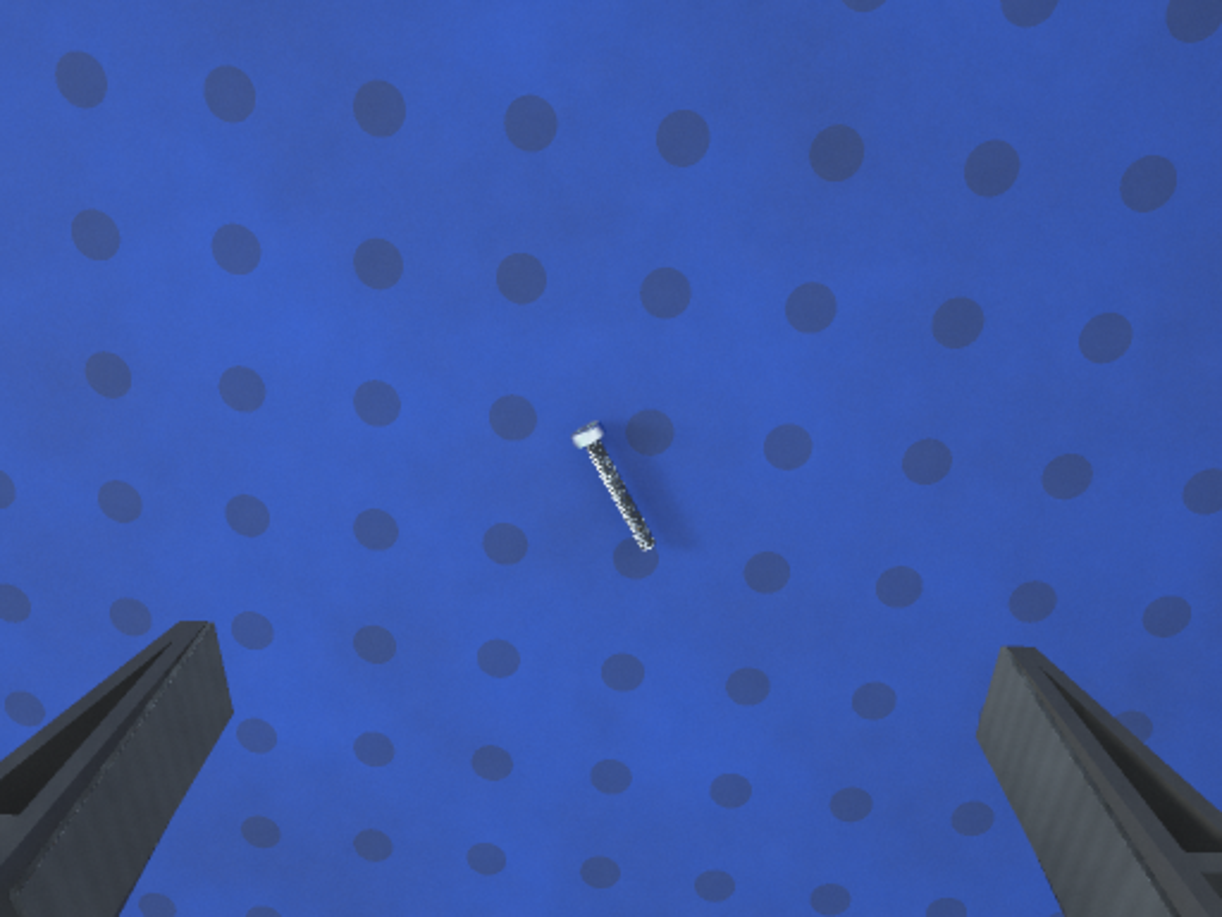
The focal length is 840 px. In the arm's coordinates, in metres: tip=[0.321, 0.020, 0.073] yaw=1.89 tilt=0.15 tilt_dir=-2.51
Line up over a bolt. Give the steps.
Bolt: at (612, 481)
Spot straight below the gripper: (631, 444)
Error right in the picture ≈ -0.004 m
Error up in the picture ≈ -0.007 m
Picture right, in the arm's axes = (cos(yaw), sin(yaw)) = (cos(1.89), sin(1.89)) = (-0.314, 0.949)
Picture up, in the arm's axes = (-sin(yaw), cos(yaw)) = (-0.949, -0.314)
Move = error right · picture right + error up · picture up = -0.004 · (-0.314, 0.949) + (-0.007) · (-0.949, -0.314) = (0.008, -0.002) m
Target = tip + move = (0.321, 0.020) + (0.008, -0.002) = (0.329, 0.018) m
Distance to move = √(0.008² + (-0.002)²) = 0.008 m
Lined up before moving (within 0.02 m)? 0.008 < 0.02, so yes
